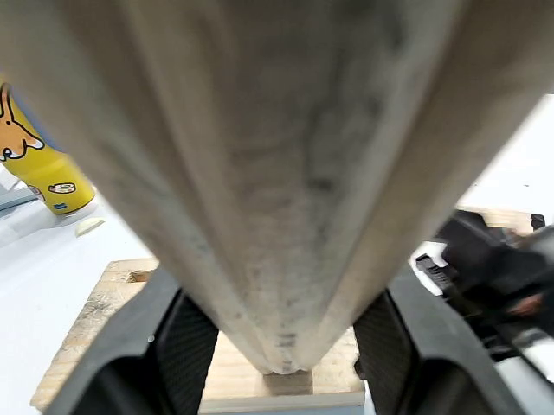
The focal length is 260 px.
<question>Give the 3D distance separating the surface at (203,309) and the surface at (53,335).</question>
<answer>I get 0.224 m.</answer>
<question>Which is the far one, the surface at (16,260) or the surface at (11,124)?</question>
<answer>The surface at (11,124) is the more distant one.</answer>
<question>Say the depth of the surface at (203,309).</question>
<answer>Estimated at 0.067 m.</answer>
<question>I wonder if the surface at (349,379) is further away from the camera than the surface at (53,335). (yes/no)</question>
<answer>no</answer>
<question>Taking depth into account, what's the distance between the surface at (319,386) and the surface at (56,41)?</question>
<answer>That's roughly 0.161 m.</answer>
<question>Could you estimate how far the surface at (56,41) is from the camera?</question>
<answer>Its depth is about 0.030 m.</answer>
<question>distance from the surface at (16,260) to the surface at (349,379)?</question>
<answer>Close to 0.340 m.</answer>
